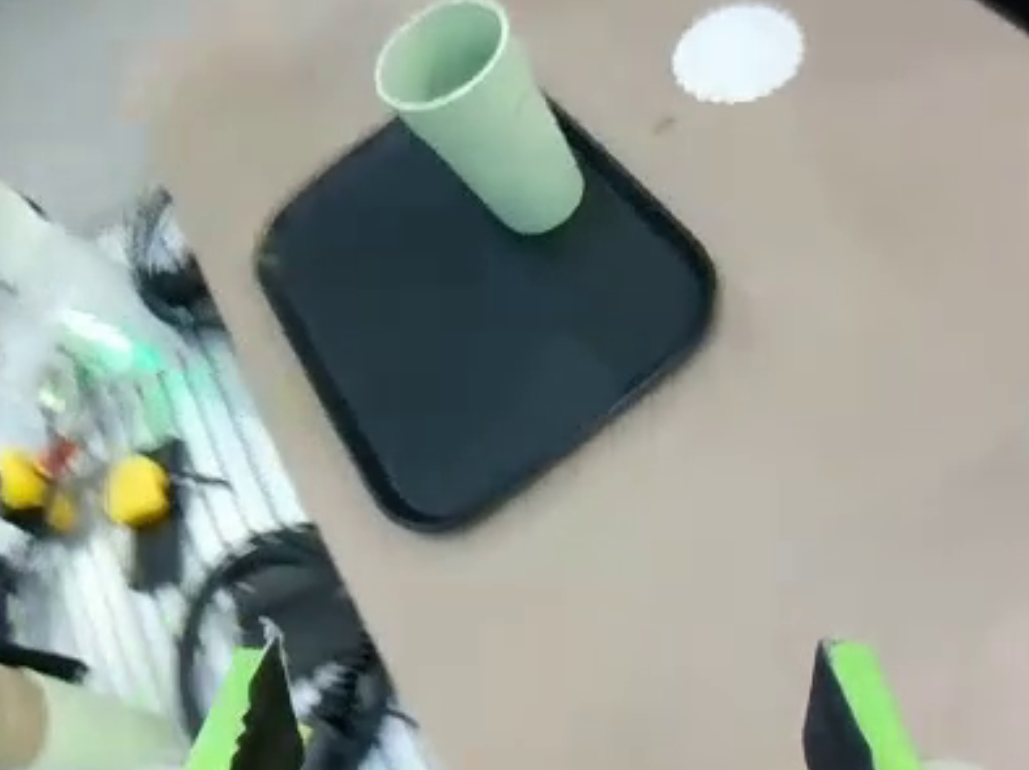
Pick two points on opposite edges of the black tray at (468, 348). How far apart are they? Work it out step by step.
Physical span ~ 26.2 cm
Edges: (328, 408), (622, 169)
Apparent span = sqrt((622 - 328)**2 + (408 - 169)**2) = 379 px
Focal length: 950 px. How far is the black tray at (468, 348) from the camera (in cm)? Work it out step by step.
Distance from the camera = focal length * physical span / apparent span = 950 * 26.2 / 379 = 65.7 cm
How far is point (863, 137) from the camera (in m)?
0.582
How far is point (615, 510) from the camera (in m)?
0.555
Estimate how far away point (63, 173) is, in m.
2.638
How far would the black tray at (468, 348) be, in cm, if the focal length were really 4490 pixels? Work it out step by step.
Distance from the camera = focal length * physical span / apparent span = 4490 * 26.2 / 379 = 310.4 cm
